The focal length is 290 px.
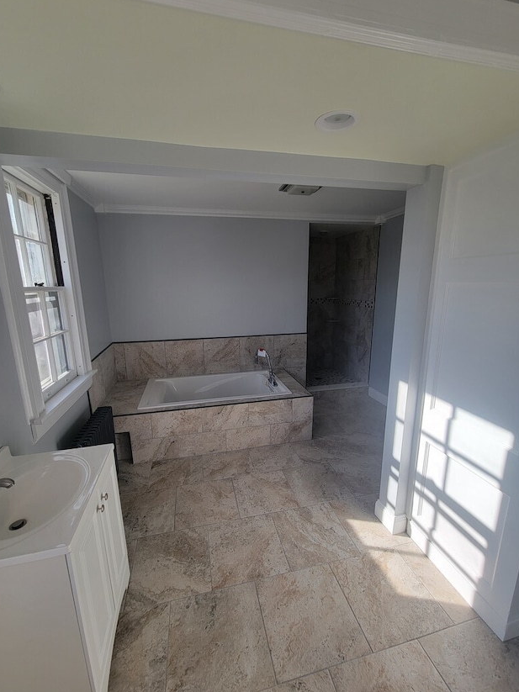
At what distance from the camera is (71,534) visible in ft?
3.09

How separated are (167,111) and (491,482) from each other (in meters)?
2.08

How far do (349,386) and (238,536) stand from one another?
2.82m

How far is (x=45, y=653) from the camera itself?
958 mm

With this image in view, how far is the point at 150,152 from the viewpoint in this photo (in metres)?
1.29

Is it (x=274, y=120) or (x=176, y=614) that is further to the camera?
(x=176, y=614)

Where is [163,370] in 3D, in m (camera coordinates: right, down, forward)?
(-1.19, 0.30, 3.62)

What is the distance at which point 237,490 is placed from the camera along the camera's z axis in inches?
94.0

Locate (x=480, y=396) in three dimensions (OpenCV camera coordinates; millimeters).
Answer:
(1062, 242, 1390)

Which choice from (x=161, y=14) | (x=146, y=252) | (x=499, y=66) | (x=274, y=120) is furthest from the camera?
(x=146, y=252)

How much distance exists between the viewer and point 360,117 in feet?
3.46

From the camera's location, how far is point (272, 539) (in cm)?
192

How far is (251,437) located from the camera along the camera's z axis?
9.81ft

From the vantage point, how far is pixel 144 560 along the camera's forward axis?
1.78 m

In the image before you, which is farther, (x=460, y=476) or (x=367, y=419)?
(x=367, y=419)

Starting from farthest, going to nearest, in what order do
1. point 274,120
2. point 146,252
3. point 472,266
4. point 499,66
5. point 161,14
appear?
point 146,252 > point 472,266 > point 274,120 > point 499,66 > point 161,14

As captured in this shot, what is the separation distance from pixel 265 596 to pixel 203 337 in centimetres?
268

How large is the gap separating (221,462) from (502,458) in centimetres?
217

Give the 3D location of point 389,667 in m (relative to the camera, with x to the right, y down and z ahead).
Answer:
(0.57, 1.42, 1.27)

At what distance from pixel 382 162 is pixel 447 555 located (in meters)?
2.19

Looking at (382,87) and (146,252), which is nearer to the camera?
(382,87)

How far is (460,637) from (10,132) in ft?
9.82

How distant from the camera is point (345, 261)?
16.1 ft
